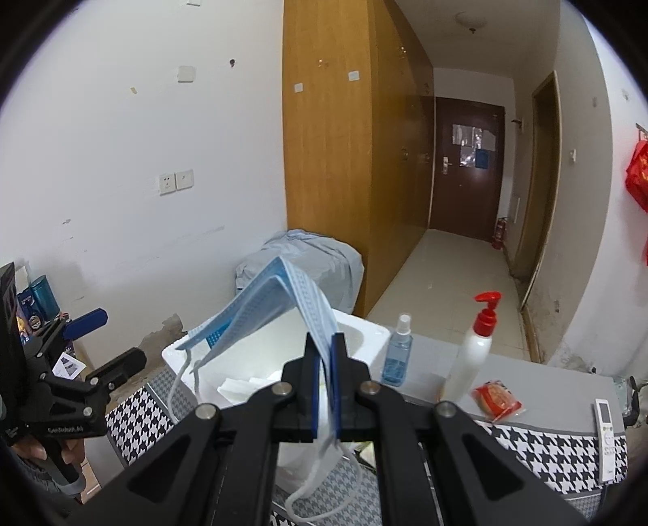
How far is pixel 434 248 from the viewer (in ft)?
9.345

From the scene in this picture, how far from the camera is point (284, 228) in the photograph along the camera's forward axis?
5.427 feet

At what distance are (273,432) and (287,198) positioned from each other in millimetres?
1633

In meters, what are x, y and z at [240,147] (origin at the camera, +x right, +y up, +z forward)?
(-0.447, 0.688, 1.150)

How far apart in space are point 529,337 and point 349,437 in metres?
1.964

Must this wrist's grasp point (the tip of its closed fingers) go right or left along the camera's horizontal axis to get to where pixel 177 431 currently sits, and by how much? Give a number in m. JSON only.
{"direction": "left", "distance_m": 0.044}

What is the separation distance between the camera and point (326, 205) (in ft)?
4.771

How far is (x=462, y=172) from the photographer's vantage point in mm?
2933

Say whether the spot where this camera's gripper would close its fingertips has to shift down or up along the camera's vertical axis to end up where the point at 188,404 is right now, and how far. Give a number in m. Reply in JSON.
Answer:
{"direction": "down", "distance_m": 0.175}

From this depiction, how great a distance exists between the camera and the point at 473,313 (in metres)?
1.687

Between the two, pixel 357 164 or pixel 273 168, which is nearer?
pixel 357 164

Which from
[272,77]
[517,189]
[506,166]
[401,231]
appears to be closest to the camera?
[272,77]

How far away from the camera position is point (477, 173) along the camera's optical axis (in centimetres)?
280.9

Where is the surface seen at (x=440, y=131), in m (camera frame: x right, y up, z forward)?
(1.654, 2.055, 2.835)

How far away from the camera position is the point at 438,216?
3.396m

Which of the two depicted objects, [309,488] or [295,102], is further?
[295,102]

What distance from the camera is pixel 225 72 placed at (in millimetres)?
872

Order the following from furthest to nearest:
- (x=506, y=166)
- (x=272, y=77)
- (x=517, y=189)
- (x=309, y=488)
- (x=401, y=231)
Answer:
(x=506, y=166) > (x=517, y=189) > (x=401, y=231) > (x=272, y=77) > (x=309, y=488)

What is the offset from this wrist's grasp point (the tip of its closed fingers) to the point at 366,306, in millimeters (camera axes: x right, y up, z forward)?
(283, -172, 1531)

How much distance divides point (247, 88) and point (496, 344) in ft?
7.312

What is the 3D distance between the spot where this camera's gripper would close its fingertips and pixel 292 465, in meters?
0.093

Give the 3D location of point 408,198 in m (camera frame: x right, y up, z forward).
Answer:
(0.749, 0.685, 2.063)

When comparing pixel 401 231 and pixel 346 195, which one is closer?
pixel 346 195

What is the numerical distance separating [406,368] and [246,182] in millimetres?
1257

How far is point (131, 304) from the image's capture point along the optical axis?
0.842 metres

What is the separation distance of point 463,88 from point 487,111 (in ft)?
1.527

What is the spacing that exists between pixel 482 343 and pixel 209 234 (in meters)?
1.223
